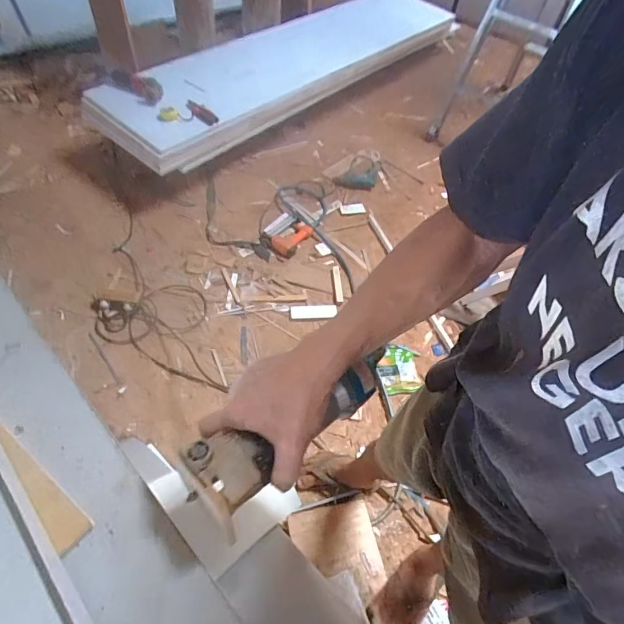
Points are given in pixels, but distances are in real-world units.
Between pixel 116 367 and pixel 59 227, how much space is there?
694 millimetres

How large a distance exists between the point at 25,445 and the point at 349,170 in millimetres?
2111

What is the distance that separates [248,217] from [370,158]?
2.675 ft

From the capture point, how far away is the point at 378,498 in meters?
1.200

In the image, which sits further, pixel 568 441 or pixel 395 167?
pixel 395 167

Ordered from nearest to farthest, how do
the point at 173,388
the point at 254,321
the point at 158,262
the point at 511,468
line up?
the point at 511,468 → the point at 173,388 → the point at 254,321 → the point at 158,262

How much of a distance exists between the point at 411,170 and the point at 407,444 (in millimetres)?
1923

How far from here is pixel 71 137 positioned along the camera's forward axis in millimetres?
2259

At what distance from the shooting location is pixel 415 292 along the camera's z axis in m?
0.391

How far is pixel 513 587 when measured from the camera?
1.459 ft

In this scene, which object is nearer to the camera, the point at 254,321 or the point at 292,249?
the point at 254,321

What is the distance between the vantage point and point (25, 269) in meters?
1.548

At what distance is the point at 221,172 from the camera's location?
7.141 feet

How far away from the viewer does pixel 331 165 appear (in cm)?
226.8

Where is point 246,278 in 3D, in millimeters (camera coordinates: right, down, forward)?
(-266, -137, 1685)

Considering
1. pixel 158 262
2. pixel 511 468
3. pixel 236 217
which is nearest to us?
pixel 511 468

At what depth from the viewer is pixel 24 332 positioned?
19.66 inches

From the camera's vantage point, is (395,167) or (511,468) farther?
(395,167)

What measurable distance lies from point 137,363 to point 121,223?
733mm

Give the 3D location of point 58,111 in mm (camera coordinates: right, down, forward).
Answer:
(-1333, -1058, 2192)

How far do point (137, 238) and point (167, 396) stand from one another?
30.21 inches

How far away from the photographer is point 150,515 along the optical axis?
39.3 centimetres

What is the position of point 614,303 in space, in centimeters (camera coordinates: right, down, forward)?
(15.3, -0.4, 21.1)
